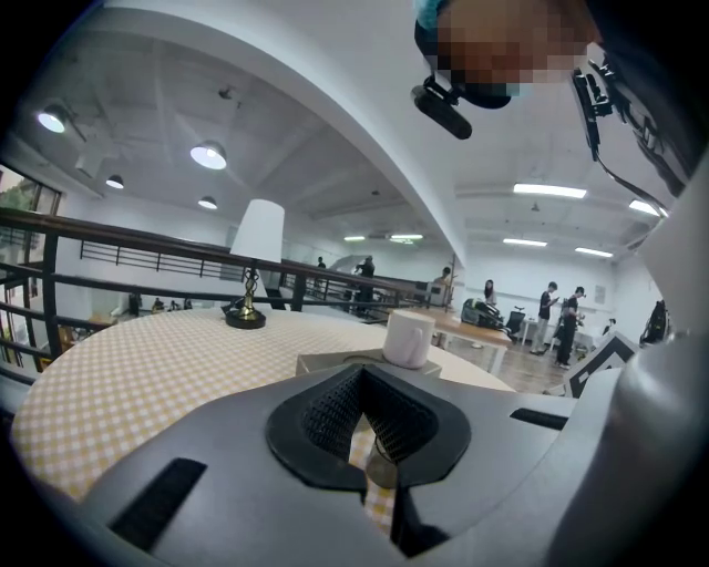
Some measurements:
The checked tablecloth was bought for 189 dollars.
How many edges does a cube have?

12 edges

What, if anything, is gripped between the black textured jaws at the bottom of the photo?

Nothing clearly visible

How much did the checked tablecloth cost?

The checked tablecloth cost 189 dollars.

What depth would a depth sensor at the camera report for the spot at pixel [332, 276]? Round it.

approx. 112 centimeters

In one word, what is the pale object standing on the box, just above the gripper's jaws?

Mug

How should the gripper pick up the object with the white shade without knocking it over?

Grip it gently by its narrow metal stem and lift it straight up, keeping it upright.

